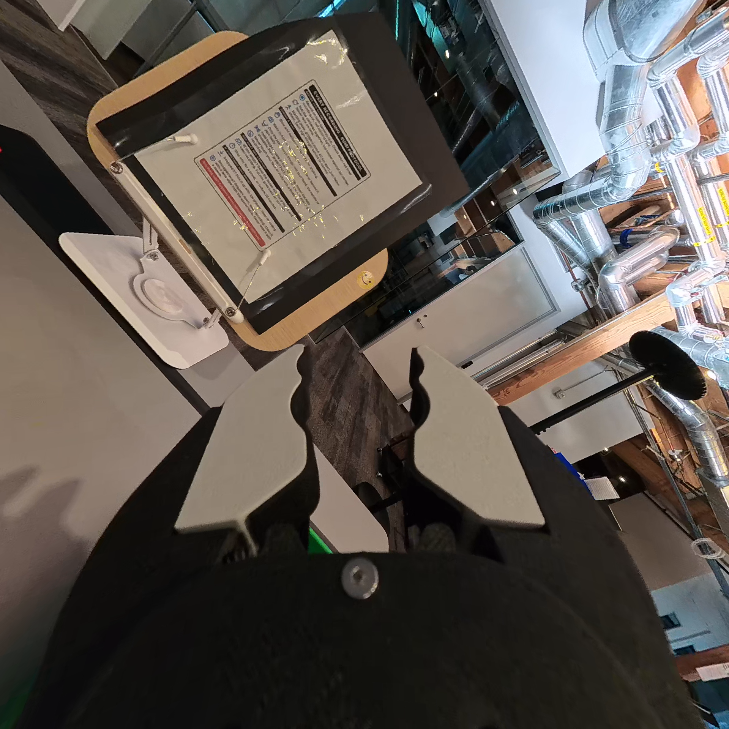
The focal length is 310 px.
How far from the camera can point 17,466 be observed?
25.1cm

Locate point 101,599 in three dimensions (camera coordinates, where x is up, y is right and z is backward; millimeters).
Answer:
(-39, -44, -51)

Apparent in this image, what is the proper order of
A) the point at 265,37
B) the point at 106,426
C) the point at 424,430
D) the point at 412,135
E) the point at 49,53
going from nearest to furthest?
1. the point at 424,430
2. the point at 106,426
3. the point at 265,37
4. the point at 412,135
5. the point at 49,53

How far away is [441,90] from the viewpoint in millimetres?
4444

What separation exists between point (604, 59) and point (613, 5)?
0.247 m

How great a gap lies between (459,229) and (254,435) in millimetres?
3912

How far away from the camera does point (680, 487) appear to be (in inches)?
190.66

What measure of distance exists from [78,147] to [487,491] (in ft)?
8.093

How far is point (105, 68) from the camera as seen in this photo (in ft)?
7.775

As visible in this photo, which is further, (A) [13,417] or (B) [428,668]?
(A) [13,417]

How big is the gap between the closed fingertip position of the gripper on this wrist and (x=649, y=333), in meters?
1.991

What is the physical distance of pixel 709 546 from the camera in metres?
4.629

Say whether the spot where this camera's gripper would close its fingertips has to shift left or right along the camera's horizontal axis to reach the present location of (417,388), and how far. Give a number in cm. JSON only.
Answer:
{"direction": "right", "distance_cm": 1.9}

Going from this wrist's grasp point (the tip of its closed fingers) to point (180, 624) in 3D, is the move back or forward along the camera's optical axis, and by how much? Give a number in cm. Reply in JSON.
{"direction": "back", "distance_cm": 10.0}

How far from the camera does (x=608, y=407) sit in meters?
4.757

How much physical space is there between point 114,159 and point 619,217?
4542 millimetres

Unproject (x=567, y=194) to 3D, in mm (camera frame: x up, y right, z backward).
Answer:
(1447, 1732, -2611)

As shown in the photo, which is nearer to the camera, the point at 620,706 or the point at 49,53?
the point at 620,706

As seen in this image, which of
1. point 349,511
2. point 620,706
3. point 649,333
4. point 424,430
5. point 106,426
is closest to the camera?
point 620,706

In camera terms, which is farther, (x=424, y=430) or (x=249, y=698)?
(x=424, y=430)

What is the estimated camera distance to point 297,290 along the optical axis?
16.16 inches

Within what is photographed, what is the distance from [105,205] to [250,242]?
12.15 inches

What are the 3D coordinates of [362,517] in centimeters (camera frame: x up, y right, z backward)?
(-33.0, -0.4, -65.9)

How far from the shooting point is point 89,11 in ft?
7.308

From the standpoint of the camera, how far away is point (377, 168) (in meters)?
0.402

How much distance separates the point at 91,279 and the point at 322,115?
1.186ft

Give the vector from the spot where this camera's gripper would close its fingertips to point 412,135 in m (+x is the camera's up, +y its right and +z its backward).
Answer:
(0.339, 0.074, -0.317)
